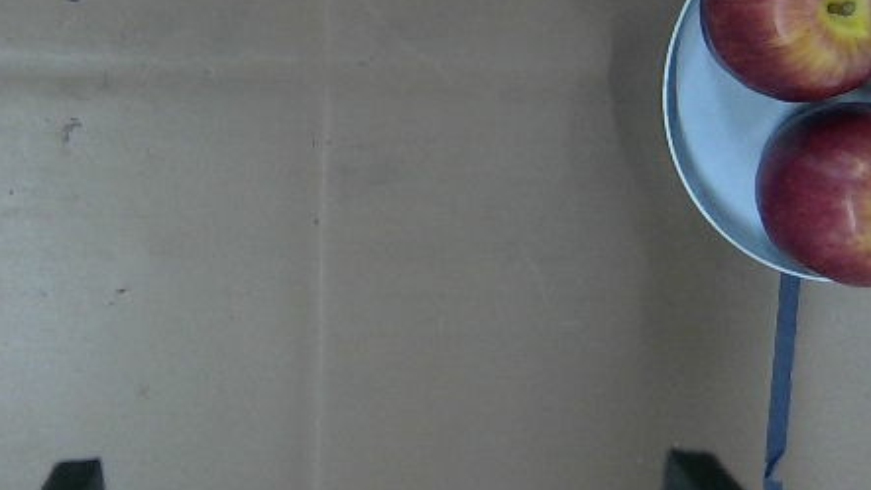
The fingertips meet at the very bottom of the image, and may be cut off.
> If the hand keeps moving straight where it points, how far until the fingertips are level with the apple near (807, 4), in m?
0.21 meters.
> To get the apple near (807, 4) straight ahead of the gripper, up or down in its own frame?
Up.
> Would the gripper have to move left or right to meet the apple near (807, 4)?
Right.
